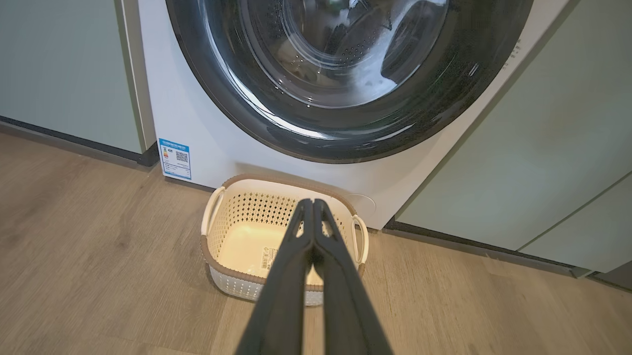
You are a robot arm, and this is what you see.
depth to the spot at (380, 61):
39.8 centimeters.
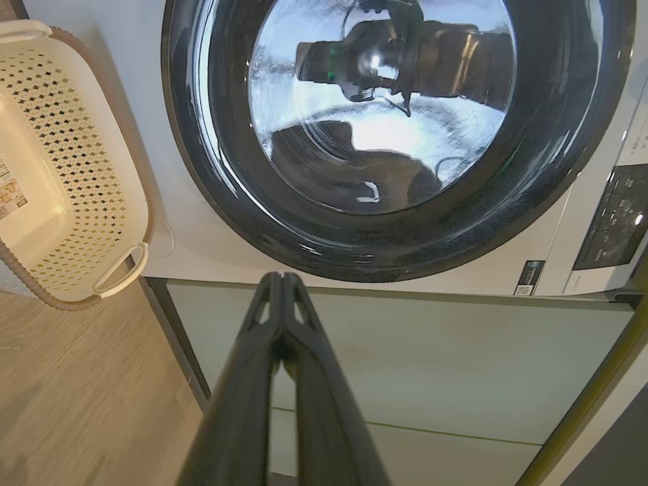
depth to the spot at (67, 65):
35.6 centimeters.
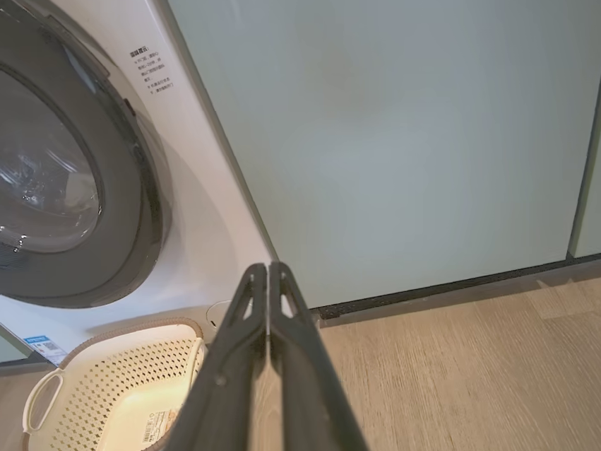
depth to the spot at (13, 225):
51.3 centimeters.
